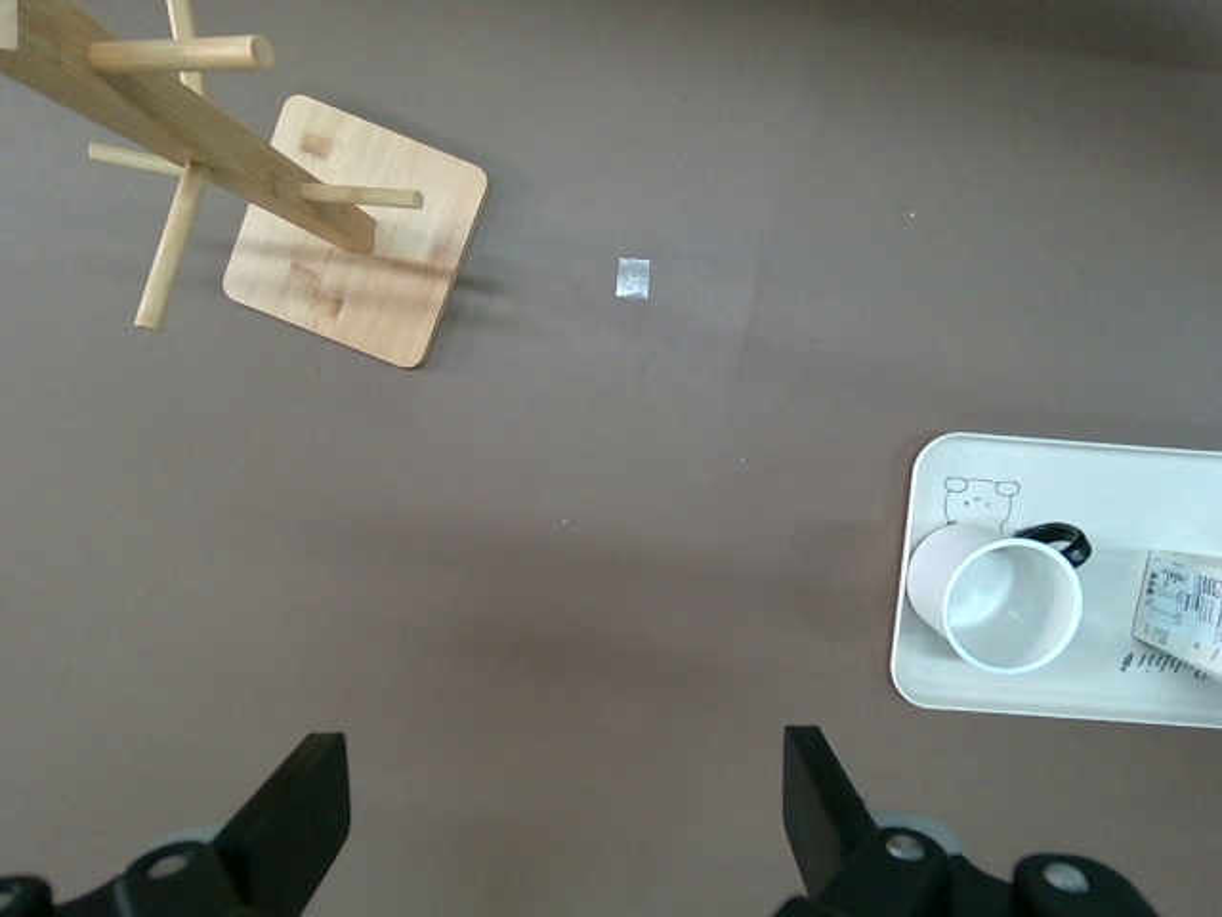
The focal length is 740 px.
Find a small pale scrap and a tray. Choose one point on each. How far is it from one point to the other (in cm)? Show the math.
Small pale scrap: at (634, 268), depth ~ 55.9 cm
Tray: at (1138, 497), depth ~ 57.4 cm
Difference across the image ~ 43.2 cm
Depth difference = 57.4 - 55.9 = 1.5 cm
Straight-line distance = sqrt(difference across the image**2 + depth difference**2) = sqrt(43.2**2 + 1.5**2) = 43.2 cm
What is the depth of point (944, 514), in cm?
57.6
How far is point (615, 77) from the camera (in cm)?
54.6
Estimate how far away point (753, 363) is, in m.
0.57
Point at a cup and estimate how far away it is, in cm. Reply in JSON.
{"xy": [999, 593], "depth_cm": 58.4}
